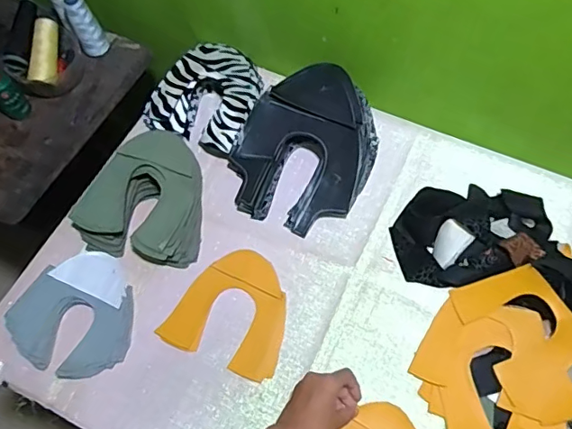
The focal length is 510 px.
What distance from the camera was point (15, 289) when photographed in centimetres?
72.6

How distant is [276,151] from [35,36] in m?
0.46

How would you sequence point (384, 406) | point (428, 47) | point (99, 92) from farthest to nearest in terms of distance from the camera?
point (99, 92) → point (428, 47) → point (384, 406)

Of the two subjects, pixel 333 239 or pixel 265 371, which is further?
pixel 333 239

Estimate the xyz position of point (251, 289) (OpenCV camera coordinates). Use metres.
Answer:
(-0.047, 0.105, 0.717)

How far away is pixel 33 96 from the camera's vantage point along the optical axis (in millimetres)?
894

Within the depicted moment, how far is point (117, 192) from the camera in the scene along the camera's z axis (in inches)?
29.02

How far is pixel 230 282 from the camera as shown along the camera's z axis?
0.72 m

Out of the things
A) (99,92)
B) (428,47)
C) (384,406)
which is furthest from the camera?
(99,92)

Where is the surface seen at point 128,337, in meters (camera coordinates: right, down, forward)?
(-0.211, 0.165, 0.694)

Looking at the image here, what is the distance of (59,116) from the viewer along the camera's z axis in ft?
2.93

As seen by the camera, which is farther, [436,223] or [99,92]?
[99,92]

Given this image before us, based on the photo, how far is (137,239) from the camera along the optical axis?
0.71 meters

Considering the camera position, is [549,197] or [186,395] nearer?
[186,395]

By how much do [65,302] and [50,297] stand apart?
1.9 centimetres

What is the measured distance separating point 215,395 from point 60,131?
0.53m

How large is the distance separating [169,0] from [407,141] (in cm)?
46.5

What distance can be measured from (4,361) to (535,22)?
0.81 meters

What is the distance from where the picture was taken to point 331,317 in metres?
0.69

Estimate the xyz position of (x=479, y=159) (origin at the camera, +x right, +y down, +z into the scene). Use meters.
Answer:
(0.295, -0.084, 0.765)

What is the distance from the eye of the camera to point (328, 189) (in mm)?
737

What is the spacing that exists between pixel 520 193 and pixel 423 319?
240 millimetres

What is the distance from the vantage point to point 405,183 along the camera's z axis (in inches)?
30.26
